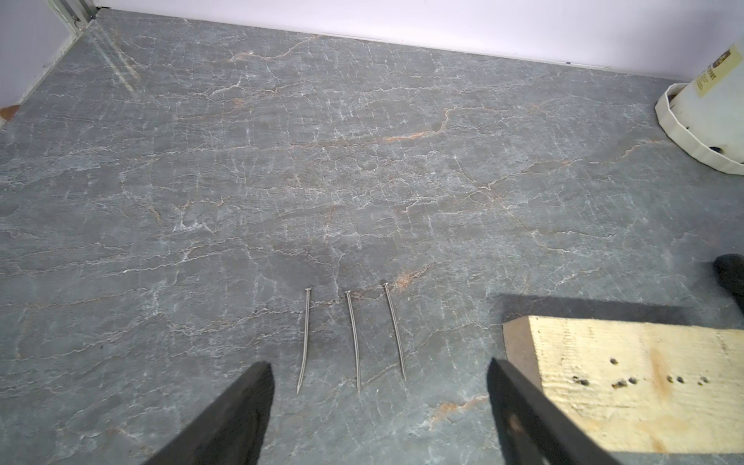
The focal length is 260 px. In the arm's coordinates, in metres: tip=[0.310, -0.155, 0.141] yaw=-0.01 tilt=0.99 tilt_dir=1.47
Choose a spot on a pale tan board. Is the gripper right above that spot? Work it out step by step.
Pale tan board: pixel (683, 415)
Spot straight below the gripper: (353, 383)
Error right in the picture ≈ 0.230 m
Error up in the picture ≈ -0.022 m
Picture right, in the arm's axes = (cos(yaw), sin(yaw)) = (cos(-0.01), sin(-0.01)) = (1.000, -0.010)
Picture up, in the arm's axes = (-sin(yaw), cos(yaw)) = (0.010, 1.000)
Move = error right × picture right + error up × picture up = 0.230 × (1.000, -0.010) + (-0.022) × (0.010, 1.000) = (0.230, -0.024) m
Target = tip + move = (0.310, -0.155) + (0.230, -0.024) = (0.540, -0.179) m
Length of the move = √(0.230² + (-0.024)²) = 0.231 m
Lined up (within 0.02 m)? 0.231 ≥ 0.02, so no
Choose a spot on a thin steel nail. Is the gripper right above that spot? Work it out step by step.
Thin steel nail: pixel (383, 283)
Spot straight below the gripper: (353, 383)
Error right in the picture ≈ 0.024 m
Error up in the picture ≈ 0.075 m
Picture right, in the arm's axes = (cos(yaw), sin(yaw)) = (cos(-0.01), sin(-0.01)) = (1.000, -0.010)
Picture up, in the arm's axes = (-sin(yaw), cos(yaw)) = (0.010, 1.000)
Move = error right × picture right + error up × picture up = 0.024 × (1.000, -0.010) + 0.075 × (0.010, 1.000) = (0.025, 0.075) m
Target = tip + move = (0.310, -0.155) + (0.025, 0.075) = (0.335, -0.080) m
Length of the move = √(0.025² + 0.075²) = 0.079 m
Lined up (within 0.02 m)? 0.079 ≥ 0.02, so no
